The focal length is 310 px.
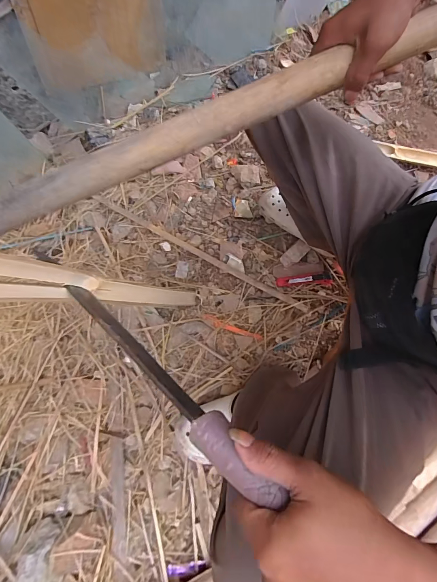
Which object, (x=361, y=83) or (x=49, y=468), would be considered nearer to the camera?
(x=361, y=83)

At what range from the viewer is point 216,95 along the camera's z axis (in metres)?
0.946

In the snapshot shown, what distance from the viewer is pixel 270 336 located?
81.3 cm

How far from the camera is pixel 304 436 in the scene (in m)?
0.416

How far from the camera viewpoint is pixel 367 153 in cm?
45.0

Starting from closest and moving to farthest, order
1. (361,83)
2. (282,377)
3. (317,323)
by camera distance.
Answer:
(361,83)
(282,377)
(317,323)

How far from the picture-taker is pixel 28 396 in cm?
87.5

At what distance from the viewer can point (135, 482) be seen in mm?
803

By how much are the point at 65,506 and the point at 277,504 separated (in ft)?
2.303

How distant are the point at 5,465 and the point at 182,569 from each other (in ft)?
1.425

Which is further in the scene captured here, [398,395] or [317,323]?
[317,323]

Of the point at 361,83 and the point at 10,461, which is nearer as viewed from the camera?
the point at 361,83

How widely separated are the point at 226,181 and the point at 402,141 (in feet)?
1.826

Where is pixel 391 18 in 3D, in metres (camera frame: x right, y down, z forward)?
(0.164, -0.256, 0.216)

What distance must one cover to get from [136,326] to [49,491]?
1.176 feet

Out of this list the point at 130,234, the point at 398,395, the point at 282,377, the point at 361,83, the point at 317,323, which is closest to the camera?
the point at 361,83

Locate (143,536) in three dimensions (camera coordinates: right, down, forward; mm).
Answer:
(-126, 444, 785)

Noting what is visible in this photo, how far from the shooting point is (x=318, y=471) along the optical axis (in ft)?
0.859

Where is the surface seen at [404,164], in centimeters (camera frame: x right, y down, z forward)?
(55.6, -37.7, 78.5)

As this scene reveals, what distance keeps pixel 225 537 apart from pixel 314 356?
18.85 inches

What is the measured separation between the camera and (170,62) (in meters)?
0.948

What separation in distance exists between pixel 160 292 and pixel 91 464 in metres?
0.442

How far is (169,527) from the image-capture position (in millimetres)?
782
